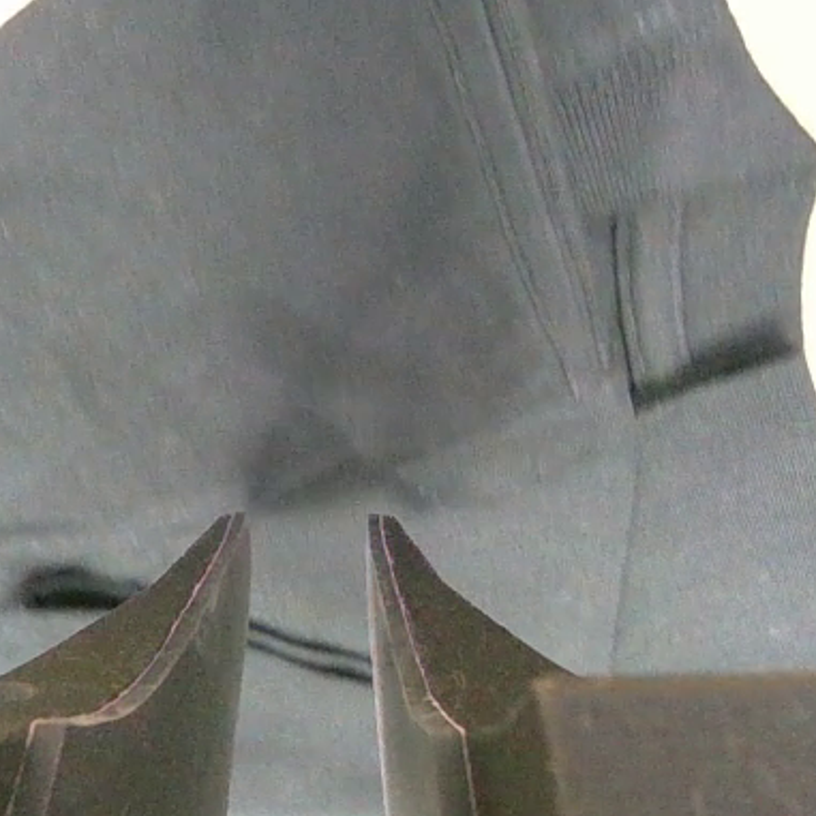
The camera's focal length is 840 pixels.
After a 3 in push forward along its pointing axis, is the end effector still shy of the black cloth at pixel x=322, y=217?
no
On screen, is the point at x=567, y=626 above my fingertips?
no
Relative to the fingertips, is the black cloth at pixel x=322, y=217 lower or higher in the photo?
higher
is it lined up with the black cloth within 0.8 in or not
no
